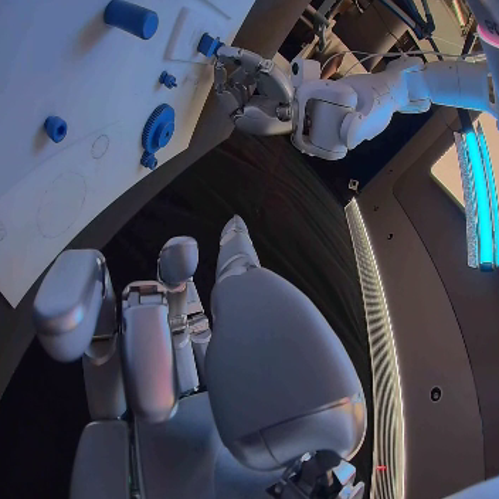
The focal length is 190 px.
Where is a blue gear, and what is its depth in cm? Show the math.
Pixel: (158, 129)
Opposite edges: (142, 162), (170, 106)
Span in pixels = √((170 - 142)² + (162 - 106)²) = 63 px
Physical span ≈ 7.5 cm
Depth = focal length · physical span / span in pixels = 190 · 7.5 / 63 = 22.6 cm
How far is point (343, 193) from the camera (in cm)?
239.2
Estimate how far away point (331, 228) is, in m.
1.903
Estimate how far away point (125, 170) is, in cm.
22.2
